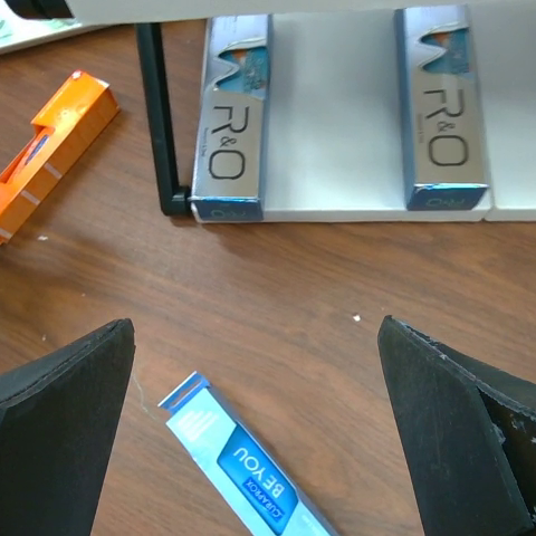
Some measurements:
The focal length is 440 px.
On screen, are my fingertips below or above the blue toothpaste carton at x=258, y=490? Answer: The fingertips appear above the blue toothpaste carton at x=258, y=490 in the 2D image.
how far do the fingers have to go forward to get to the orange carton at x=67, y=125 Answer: That'd be 25 centimetres.
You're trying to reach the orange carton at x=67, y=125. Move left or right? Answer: The orange carton at x=67, y=125? left.
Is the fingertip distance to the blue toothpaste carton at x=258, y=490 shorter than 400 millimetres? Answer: yes
